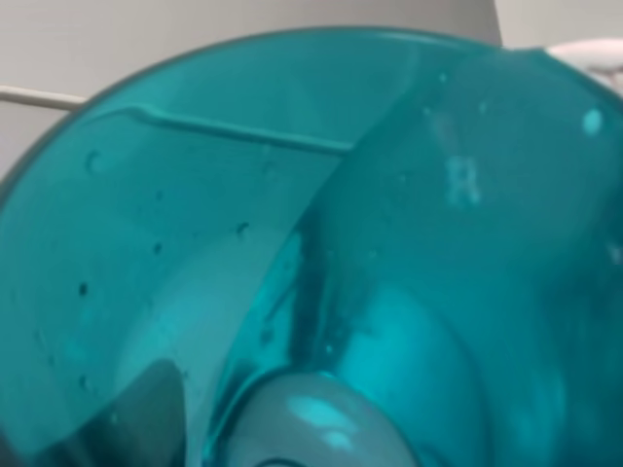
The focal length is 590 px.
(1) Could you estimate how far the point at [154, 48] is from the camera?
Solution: I'd estimate 30.0 centimetres.
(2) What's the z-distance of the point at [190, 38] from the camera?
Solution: Roughly 31.2 centimetres.
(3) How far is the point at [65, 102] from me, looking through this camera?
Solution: 27.5 centimetres.
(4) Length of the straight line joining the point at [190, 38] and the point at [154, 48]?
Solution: They're about 2.2 centimetres apart.
